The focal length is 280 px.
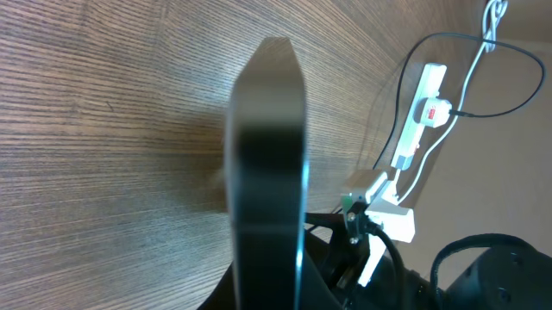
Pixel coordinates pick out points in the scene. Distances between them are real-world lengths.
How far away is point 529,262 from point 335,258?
12.0 centimetres

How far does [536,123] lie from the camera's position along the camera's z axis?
2.344 ft

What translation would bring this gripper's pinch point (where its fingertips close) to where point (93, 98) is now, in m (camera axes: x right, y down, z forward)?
(-0.099, -0.065, 0.057)

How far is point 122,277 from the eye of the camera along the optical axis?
208 mm

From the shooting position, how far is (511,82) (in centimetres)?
74.2

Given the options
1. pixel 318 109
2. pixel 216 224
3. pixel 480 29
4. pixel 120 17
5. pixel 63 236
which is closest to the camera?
pixel 120 17

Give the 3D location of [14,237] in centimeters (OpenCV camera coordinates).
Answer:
(-14.1, 4.4, 14.9)

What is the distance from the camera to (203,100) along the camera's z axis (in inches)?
7.94

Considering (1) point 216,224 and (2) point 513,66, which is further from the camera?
(2) point 513,66

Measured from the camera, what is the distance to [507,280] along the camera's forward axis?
5.91 inches

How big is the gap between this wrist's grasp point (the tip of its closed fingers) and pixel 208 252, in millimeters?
192

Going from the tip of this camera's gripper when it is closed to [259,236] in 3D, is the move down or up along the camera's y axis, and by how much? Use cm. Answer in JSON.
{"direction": "up", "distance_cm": 1.8}

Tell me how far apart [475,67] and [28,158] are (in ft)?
3.089

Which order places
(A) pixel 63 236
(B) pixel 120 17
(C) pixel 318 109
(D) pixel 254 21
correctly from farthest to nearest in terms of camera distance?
1. (C) pixel 318 109
2. (D) pixel 254 21
3. (A) pixel 63 236
4. (B) pixel 120 17

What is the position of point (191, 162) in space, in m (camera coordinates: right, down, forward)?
(-0.065, 0.005, 0.214)

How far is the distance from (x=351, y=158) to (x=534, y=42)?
68.8 cm

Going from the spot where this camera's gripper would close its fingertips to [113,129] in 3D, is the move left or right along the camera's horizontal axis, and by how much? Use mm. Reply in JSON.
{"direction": "left", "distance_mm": 96}

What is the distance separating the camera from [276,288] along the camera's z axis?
0.195 feet

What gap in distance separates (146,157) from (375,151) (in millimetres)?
385

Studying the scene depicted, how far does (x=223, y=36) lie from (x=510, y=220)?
0.917 metres

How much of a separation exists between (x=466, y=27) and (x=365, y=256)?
59.6 centimetres

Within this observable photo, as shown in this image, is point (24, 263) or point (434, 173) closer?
point (24, 263)

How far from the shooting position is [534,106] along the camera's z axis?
2.343 ft

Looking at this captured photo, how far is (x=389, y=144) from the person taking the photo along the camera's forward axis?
0.510 m

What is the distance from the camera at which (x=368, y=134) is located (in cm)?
42.8

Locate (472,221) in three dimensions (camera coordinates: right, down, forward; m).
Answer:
(0.574, 0.193, 0.813)
